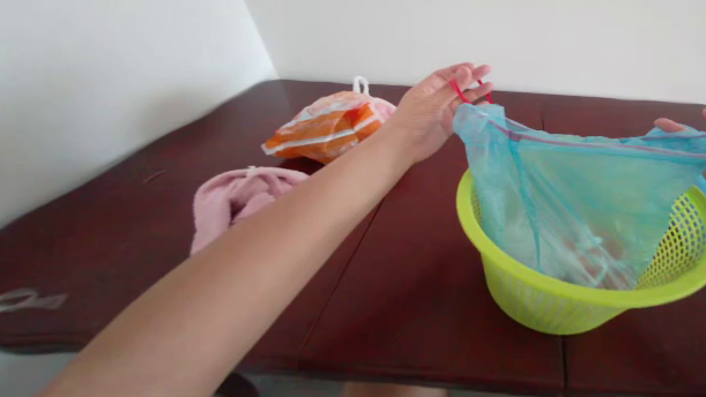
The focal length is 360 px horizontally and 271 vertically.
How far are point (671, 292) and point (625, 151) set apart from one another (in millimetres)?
155

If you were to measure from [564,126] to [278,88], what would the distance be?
3.129ft

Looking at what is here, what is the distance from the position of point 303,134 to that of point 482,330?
0.50 m

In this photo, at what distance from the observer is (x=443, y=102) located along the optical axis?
1.202 ft

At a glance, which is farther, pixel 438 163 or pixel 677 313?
pixel 438 163

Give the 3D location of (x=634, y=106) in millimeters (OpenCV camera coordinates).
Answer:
(620, -256, 646)

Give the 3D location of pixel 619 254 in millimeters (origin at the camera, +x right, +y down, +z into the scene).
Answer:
(279, 93, 356)

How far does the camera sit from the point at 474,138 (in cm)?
33.7

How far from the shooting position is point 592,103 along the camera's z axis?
70.0cm

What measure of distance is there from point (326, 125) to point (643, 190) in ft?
1.77

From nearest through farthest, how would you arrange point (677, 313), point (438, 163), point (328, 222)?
point (328, 222) → point (677, 313) → point (438, 163)

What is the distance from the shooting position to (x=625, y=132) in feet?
2.24

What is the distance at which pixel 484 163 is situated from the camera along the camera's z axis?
0.34 metres

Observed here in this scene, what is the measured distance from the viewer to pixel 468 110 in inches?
13.40

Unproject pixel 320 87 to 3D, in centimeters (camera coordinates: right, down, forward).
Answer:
(-14.4, -55.1, 142.3)

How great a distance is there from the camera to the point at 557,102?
2.503 ft

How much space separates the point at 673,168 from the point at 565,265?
0.573 feet

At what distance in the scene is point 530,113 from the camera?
81.8 centimetres

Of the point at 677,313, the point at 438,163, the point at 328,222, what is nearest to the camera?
the point at 328,222

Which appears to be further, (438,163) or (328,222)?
(438,163)

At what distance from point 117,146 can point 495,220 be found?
78.5 centimetres

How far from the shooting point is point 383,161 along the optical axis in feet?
1.26
